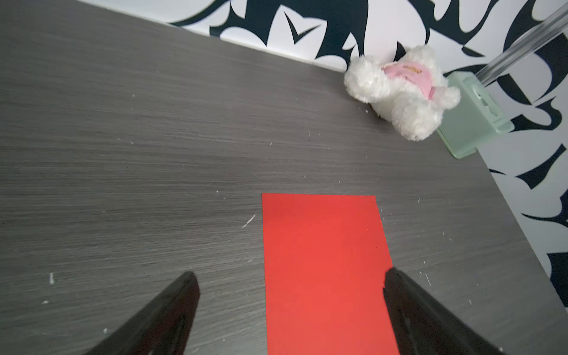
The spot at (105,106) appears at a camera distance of two hundred sixty-two millimetres.
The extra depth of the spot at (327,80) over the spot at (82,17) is one hundred sixty-one millimetres.
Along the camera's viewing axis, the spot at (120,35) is three hundred eighteen millimetres out.
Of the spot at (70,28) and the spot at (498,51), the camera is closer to the spot at (70,28).
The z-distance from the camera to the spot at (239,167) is two hundred ninety-five millimetres.
